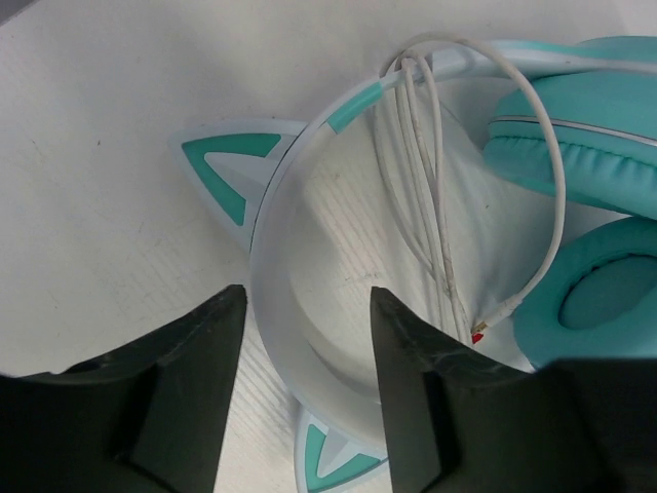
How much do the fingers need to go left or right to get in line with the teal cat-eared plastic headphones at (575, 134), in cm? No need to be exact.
right by 9 centimetres
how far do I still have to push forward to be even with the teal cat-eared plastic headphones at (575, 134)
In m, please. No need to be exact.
0.03 metres
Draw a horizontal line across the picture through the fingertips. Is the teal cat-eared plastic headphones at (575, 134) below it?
no
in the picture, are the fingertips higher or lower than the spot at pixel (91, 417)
higher
